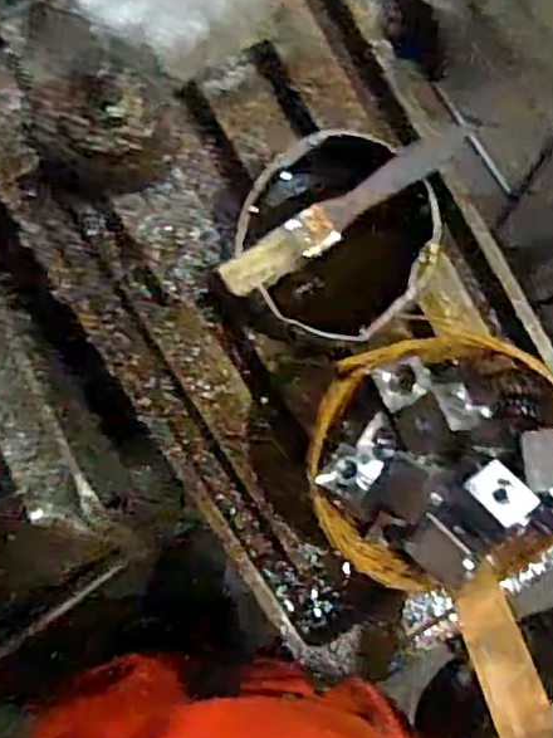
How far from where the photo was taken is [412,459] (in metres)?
0.399

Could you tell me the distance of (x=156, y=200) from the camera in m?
0.484

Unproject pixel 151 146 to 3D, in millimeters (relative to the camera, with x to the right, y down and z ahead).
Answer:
(-69, -124, 480)

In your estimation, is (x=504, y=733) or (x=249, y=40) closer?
(x=504, y=733)

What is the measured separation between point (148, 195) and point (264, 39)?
110 millimetres

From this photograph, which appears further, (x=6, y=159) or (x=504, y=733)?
(x=6, y=159)

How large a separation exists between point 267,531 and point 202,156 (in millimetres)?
225

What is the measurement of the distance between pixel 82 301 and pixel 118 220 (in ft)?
0.167

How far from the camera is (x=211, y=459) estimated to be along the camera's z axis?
0.480 metres

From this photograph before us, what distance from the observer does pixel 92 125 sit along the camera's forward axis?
0.472m

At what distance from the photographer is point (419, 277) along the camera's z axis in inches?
16.82

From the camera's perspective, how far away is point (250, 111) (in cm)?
48.9

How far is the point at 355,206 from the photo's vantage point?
1.386 feet

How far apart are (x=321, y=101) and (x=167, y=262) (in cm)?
13.4

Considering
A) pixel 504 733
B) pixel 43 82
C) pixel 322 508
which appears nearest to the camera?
pixel 504 733

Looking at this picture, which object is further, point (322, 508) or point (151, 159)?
point (151, 159)

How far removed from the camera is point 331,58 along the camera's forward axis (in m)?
0.492

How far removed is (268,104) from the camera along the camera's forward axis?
0.490 m

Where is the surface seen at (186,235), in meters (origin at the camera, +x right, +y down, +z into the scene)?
(-0.052, -0.077, 0.489)

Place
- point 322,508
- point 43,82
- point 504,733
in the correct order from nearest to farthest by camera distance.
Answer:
point 504,733, point 322,508, point 43,82

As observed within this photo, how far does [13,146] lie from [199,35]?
11.8 centimetres

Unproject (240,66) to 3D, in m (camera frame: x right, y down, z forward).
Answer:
(-0.019, -0.171, 0.483)
